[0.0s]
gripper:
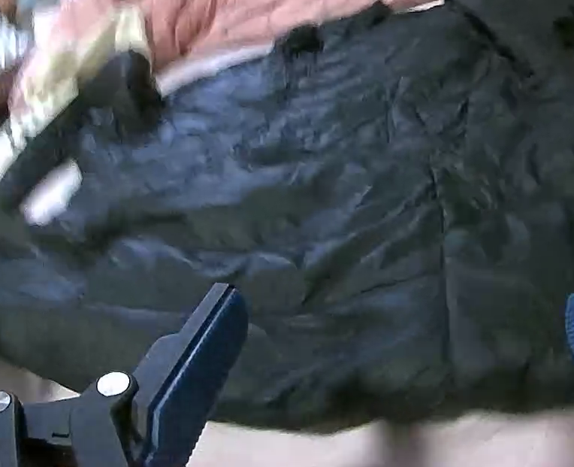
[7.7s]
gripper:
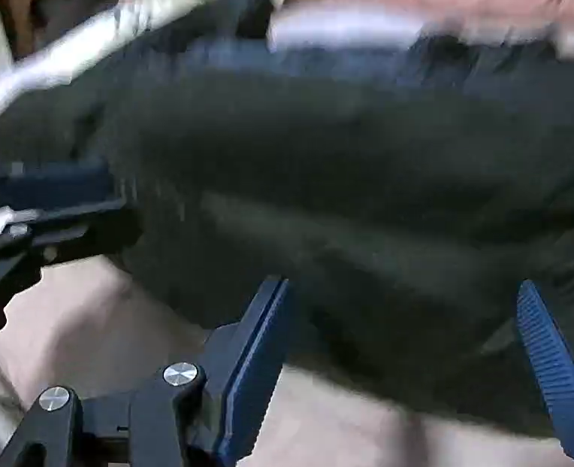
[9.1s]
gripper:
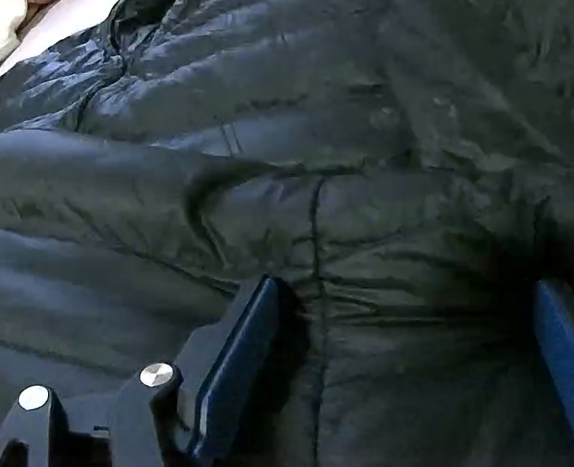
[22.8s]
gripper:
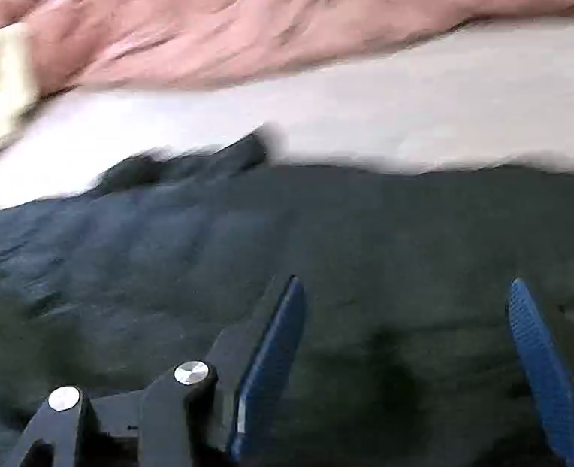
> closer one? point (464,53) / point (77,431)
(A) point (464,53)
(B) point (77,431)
(B)
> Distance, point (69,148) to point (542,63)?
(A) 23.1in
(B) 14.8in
(A)
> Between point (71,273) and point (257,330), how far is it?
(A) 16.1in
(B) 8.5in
(B)
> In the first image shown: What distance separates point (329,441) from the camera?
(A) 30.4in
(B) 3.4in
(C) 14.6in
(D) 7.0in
(D)
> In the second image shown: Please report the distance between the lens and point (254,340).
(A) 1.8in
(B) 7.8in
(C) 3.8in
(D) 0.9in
(C)
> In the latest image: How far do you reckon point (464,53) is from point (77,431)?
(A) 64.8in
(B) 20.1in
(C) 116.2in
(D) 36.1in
(B)
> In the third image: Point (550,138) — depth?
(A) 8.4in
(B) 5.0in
(B)
